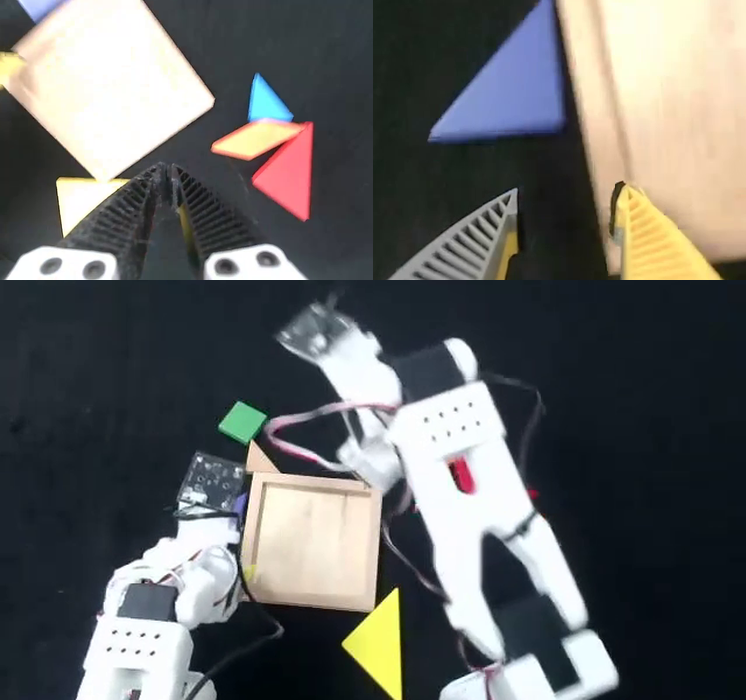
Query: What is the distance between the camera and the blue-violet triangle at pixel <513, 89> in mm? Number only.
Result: 135
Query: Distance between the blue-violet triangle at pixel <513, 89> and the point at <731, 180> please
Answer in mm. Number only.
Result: 80
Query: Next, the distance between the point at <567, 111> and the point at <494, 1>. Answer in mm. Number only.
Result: 49
